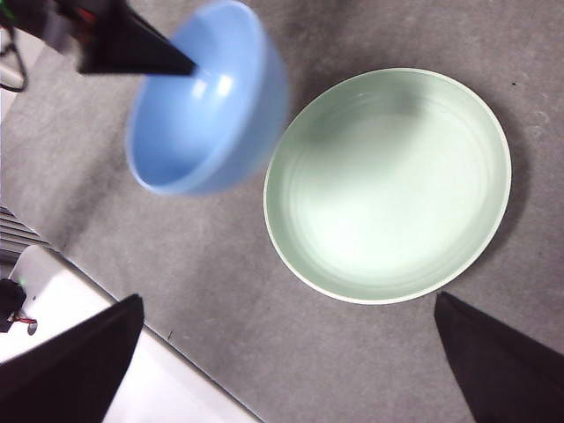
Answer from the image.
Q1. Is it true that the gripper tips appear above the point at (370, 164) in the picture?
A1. no

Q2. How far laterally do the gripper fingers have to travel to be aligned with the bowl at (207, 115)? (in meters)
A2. 0.075 to the left

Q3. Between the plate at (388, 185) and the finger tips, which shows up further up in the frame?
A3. the plate at (388, 185)

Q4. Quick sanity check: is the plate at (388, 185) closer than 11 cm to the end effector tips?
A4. no

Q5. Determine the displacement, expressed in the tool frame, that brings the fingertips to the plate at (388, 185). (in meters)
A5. 0.083 to the right, 0.030 down and 0.217 forward

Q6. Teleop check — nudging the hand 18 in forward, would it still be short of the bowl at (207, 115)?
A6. no

